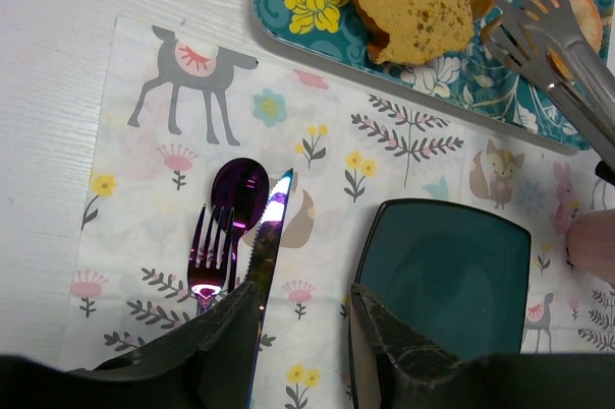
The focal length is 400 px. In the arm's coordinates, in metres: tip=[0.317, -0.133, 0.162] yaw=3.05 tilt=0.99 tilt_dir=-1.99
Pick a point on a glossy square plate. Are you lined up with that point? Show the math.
Glossy square plate: pixel (466, 78)
Where the gripper would land if lowered vertically: (221, 276)
Error right in the picture ≈ 0.216 m
Error up in the picture ≈ 0.176 m
Picture right, in the arm's axes = (cos(yaw), sin(yaw)) = (cos(3.05), sin(3.05)) = (-0.996, 0.091)
Picture up, in the arm's axes = (-sin(yaw), cos(yaw)) = (-0.091, -0.996)
Move = error right × picture right + error up × picture up = 0.216 × (-0.996, 0.091) + 0.176 × (-0.091, -0.996) = (-0.231, -0.156) m
New position = tip + move = (0.317, -0.133) + (-0.231, -0.156) = (0.086, -0.289) m
Length of the move = √((-0.231)² + (-0.156)²) = 0.279 m
Lined up (within 0.02 m)? 0.279 ≥ 0.02, so no
